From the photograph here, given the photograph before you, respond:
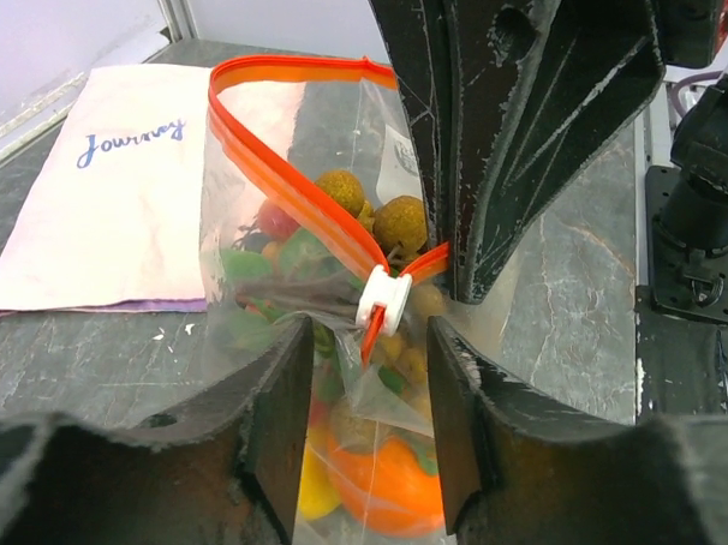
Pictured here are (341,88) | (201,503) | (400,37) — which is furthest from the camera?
(341,88)

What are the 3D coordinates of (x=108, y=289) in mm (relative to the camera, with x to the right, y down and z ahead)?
(-223, 15, 413)

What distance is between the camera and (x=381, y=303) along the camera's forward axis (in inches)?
4.32

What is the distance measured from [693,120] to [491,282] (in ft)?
1.038

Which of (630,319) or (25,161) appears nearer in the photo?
(630,319)

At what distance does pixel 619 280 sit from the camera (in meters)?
0.406

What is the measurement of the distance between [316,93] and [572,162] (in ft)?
1.864

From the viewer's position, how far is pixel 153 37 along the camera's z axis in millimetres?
772

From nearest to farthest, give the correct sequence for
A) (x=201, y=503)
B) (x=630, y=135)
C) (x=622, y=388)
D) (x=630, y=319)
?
(x=201, y=503)
(x=622, y=388)
(x=630, y=319)
(x=630, y=135)

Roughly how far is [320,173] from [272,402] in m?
0.461

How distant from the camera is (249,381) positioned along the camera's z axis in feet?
0.310

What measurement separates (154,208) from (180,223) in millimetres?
33

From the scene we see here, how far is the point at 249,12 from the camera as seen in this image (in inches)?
29.28

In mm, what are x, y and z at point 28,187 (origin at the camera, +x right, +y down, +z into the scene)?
(-377, -95, 529)

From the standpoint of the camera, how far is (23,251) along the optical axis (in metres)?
0.438

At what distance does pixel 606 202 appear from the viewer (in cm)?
47.3

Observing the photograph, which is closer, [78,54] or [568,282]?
[568,282]

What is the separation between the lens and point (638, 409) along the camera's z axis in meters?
0.330

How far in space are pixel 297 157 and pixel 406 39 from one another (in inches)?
18.18

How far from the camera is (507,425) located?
66 millimetres

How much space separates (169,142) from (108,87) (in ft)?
0.569

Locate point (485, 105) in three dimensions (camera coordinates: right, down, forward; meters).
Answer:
(0.025, -0.034, 0.093)

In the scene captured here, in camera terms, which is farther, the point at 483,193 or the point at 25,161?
the point at 25,161
